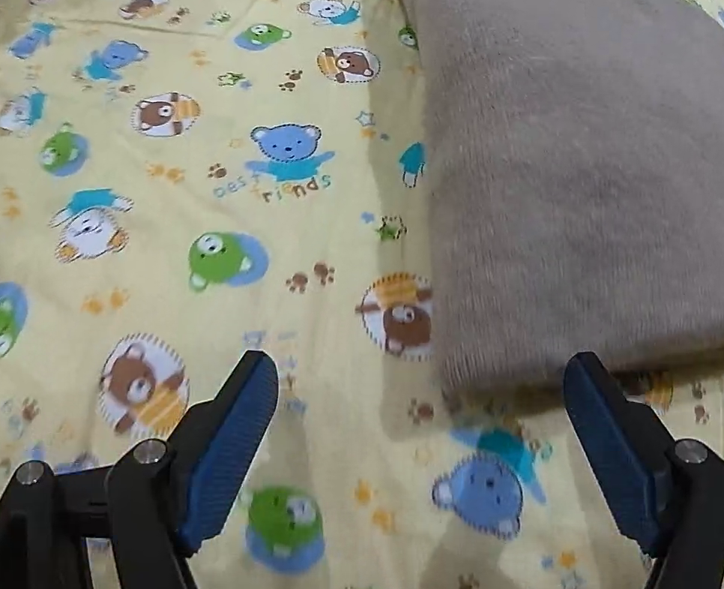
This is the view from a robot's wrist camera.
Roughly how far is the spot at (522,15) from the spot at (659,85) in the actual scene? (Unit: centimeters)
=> about 6.0cm
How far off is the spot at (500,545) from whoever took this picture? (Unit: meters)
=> about 0.120m
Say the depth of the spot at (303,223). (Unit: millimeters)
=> about 164mm
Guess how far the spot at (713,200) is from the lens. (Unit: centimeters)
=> about 13.1cm
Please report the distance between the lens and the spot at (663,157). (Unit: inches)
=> about 5.0in
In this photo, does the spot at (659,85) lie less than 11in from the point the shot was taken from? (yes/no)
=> yes
